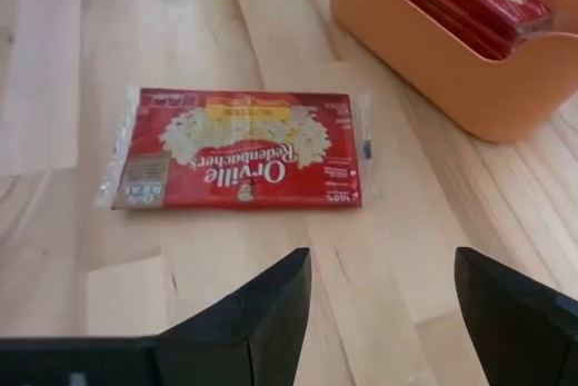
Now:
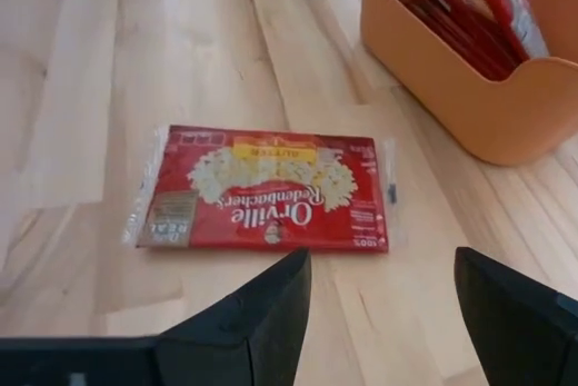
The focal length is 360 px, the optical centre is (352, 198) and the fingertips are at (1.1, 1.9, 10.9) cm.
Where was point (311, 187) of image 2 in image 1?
[285, 145]
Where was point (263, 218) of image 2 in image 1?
[236, 177]
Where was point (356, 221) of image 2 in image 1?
[329, 177]
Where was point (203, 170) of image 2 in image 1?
[176, 132]
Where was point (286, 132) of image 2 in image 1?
[259, 92]
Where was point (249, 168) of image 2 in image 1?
[222, 128]
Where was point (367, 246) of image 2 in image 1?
[340, 201]
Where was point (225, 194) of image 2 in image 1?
[197, 154]
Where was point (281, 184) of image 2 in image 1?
[254, 143]
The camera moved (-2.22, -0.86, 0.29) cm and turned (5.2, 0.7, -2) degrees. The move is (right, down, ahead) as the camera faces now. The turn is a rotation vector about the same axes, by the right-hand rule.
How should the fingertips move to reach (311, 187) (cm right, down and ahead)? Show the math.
Same point in image 1: (285, 145)
Lens distortion: small
Without the rotation = (285, 145) rotated by (-5.2, -0.7, 2) degrees = (282, 176)
Shift in x = 282 - 311 = -29 px
Pixels from centre = 282 - 352 = -70 px
Depth = (focal length × move right - pixels from centre × move ahead) / shift = (360 × (-2.22) - (-70) × 0.29) / (-29) = (-799.2 - (-20.3)) / (-29) = -778.9 / (-29) = 26.9 cm
Right of the camera = (x - centre x) × depth / focal length = (311 - 352) × 26.9 / 360 = -3.1 cm
Down from the camera = (y - centre y) × depth / focal length = (187 - 198) × 26.9 / 360 = -0.8 cm
From the fingertips = (right, down, depth) - fingertips = (-3.1, -0.8, 26.9) - (1.1, 1.9, 10.9) = (-4.2, -2.7, 16.0) cm
Would closing now pinch that exact spot? no
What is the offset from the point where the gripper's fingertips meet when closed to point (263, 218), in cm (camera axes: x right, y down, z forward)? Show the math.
Same point in image 1: (236, 177)
Lens distortion: small
Without the rotation = (236, 177) rotated by (-5.2, -0.7, 2) degrees = (232, 206)
Shift in x = 232 - 263 = -31 px
Pixels from centre = 232 - 352 = -120 px
Depth = (focal length × move right - pixels from centre × move ahead) / shift = (360 × (-2.22) - (-120) × 0.29) / (-31) = (-799.2 - (-34.8)) / (-31) = -764.4 / (-31) = 24.7 cm
Right of the camera = (x - centre x) × depth / focal length = (263 - 352) × 24.7 / 360 = -6.1 cm
Down from the camera = (y - centre y) × depth / focal length = (218 - 198) × 24.7 / 360 = 1.4 cm
From the fingertips = (right, down, depth) - fingertips = (-6.1, 1.4, 24.7) - (1.1, 1.9, 10.9) = (-7.2, -0.5, 13.8) cm
Would closing now pinch that exact spot? no
